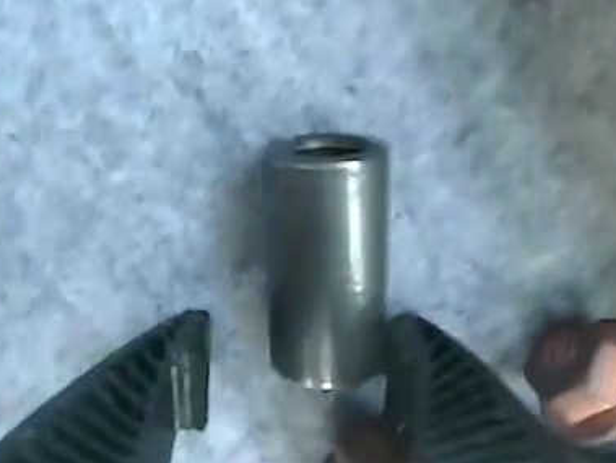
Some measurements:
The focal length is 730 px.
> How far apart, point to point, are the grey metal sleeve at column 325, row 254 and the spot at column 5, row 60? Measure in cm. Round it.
I'd say 5 cm.
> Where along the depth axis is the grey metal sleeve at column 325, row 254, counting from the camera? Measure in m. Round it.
It's about 0.10 m away.
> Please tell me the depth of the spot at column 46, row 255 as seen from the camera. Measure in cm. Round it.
11 cm or so.
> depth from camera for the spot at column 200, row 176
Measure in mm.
Close to 110 mm.
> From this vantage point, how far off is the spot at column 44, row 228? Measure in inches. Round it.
4 in.
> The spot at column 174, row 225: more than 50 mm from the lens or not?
Yes.
